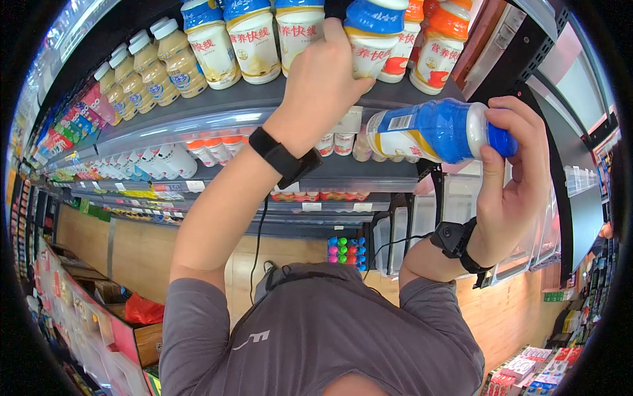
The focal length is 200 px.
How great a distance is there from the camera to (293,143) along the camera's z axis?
7.73 inches

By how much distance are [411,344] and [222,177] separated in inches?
11.77

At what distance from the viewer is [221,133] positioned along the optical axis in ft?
1.436

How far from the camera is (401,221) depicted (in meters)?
0.888

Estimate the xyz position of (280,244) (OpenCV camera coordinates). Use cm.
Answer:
(-29.3, 43.9, 163.9)

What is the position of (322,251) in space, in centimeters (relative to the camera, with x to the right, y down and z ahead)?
(5.2, 46.1, 153.5)

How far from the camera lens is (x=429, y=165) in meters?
0.553

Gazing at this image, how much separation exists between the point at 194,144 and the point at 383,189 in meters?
0.614

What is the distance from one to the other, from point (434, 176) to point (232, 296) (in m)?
1.824

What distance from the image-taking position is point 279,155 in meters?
0.192

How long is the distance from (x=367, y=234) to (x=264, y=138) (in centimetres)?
124.5

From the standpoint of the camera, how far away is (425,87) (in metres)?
0.278

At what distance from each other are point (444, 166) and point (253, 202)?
512mm

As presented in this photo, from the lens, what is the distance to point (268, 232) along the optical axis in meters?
1.446

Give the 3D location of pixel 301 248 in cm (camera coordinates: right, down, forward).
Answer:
(-12.0, 46.0, 160.2)

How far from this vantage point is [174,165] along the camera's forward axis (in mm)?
500

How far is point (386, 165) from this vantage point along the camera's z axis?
0.573 m
